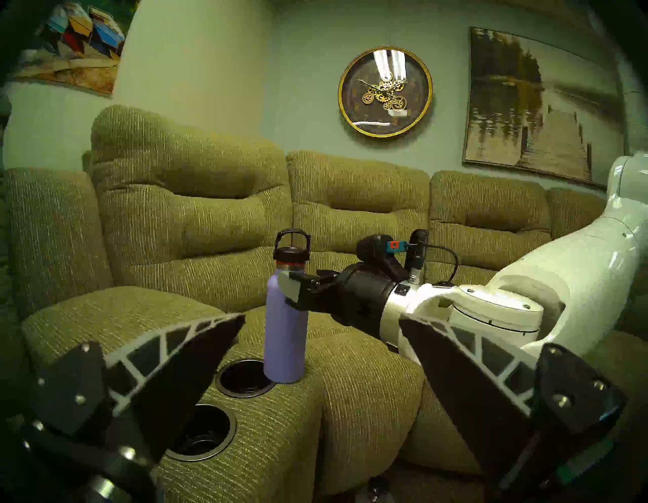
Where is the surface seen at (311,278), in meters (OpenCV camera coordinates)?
(-0.012, 0.033, 0.283)

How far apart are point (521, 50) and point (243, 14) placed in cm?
180.6

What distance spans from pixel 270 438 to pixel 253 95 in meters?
1.973

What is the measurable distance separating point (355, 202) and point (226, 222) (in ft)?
1.959

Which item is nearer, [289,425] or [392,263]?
[392,263]

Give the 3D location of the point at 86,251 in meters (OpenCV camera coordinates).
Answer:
(-0.620, 0.003, 0.546)

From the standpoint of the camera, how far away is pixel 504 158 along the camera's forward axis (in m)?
1.321

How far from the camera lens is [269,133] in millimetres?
1800

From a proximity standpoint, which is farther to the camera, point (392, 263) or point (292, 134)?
point (292, 134)

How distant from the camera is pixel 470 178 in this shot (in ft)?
3.703

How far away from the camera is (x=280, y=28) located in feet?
5.407

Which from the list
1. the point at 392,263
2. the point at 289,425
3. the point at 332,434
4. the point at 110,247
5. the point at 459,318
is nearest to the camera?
the point at 459,318

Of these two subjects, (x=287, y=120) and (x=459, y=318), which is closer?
(x=459, y=318)

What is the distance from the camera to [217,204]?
82.6 cm

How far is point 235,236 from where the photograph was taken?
2.787 feet

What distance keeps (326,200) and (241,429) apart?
3.129 ft

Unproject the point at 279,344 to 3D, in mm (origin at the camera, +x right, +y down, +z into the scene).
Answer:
(-69, 155, 395)

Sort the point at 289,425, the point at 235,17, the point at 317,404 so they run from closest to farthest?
the point at 289,425
the point at 317,404
the point at 235,17

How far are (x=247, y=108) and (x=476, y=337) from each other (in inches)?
76.74

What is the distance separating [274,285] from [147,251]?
1.563 feet

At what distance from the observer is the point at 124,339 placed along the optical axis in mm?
324

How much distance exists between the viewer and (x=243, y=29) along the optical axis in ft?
4.546

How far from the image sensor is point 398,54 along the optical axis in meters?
1.377
